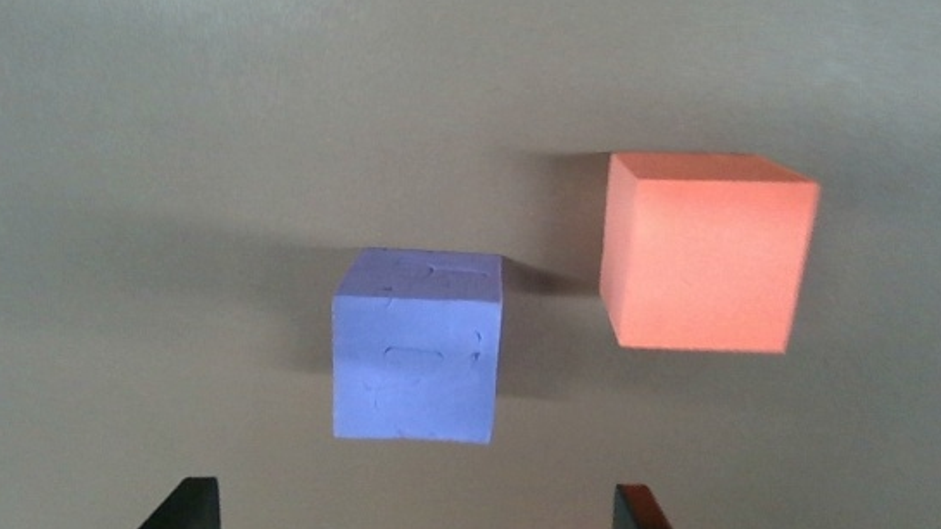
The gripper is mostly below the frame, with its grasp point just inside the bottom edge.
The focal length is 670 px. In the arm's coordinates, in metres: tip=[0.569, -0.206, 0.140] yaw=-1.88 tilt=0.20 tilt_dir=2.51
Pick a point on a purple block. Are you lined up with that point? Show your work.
Purple block: pixel (413, 312)
Going straight down, the gripper lands at: (446, 366)
Gap right in the picture ≈ -0.011 m
Gap up in the picture ≈ 0.022 m
Picture right, in the arm's axes = (cos(yaw), sin(yaw)) = (cos(-1.88), sin(-1.88)) = (-0.304, -0.953)
Picture up, in the arm's axes = (-sin(yaw), cos(yaw)) = (0.953, -0.304)
Move = gap right × picture right + gap up × picture up = -0.011 × (-0.304, -0.953) + 0.022 × (0.953, -0.304) = (0.024, 0.004) m
New position = tip + move = (0.569, -0.206) + (0.024, 0.004) = (0.593, -0.202) m
Length of the move = √(0.024² + 0.004²) = 0.024 m
Lined up (within 0.02 m)? 0.024 ≥ 0.02, so no
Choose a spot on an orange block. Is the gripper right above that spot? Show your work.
Orange block: pixel (705, 230)
Going straight down, the gripper lands at: (446, 366)
Gap right in the picture ≈ 0.090 m
Gap up in the picture ≈ 0.052 m
Picture right, in the arm's axes = (cos(yaw), sin(yaw)) = (cos(-1.88), sin(-1.88)) = (-0.304, -0.953)
Picture up, in the arm's axes = (-sin(yaw), cos(yaw)) = (0.953, -0.304)
Move = gap right × picture right + gap up × picture up = 0.090 × (-0.304, -0.953) + 0.052 × (0.953, -0.304) = (0.022, -0.102) m
New position = tip + move = (0.569, -0.206) + (0.022, -0.102) = (0.591, -0.308) m
Length of the move = √(0.022² + (-0.102)²) = 0.104 m
Lined up (within 0.02 m)? 0.104 ≥ 0.02, so no
